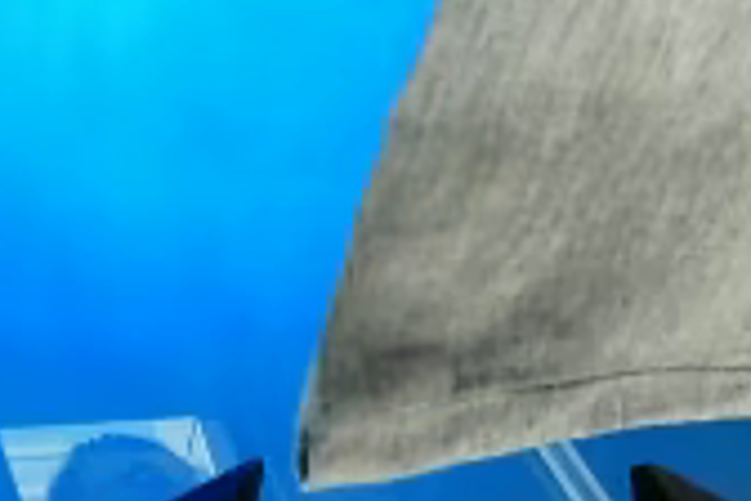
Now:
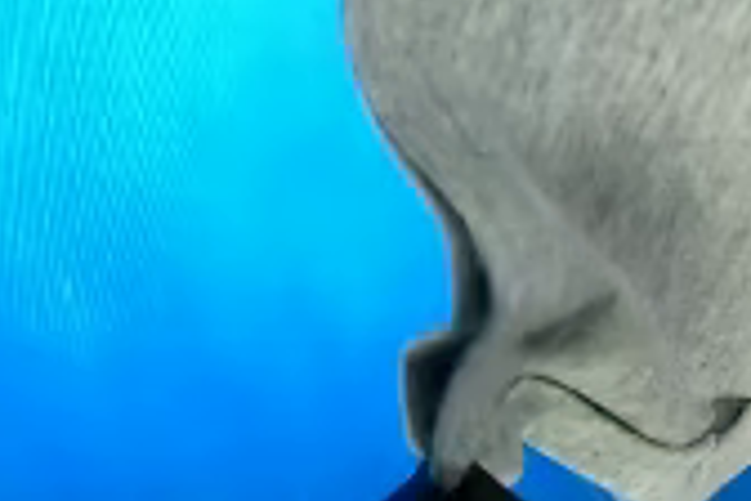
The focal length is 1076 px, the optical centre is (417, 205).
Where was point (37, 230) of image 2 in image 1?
out of view
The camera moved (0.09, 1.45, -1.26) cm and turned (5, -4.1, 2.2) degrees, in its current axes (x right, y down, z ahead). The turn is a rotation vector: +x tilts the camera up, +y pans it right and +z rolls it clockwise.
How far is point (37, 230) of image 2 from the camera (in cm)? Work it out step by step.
Match in image 1: out of view, so can't triangulate
Depth ≈ 17.1 cm
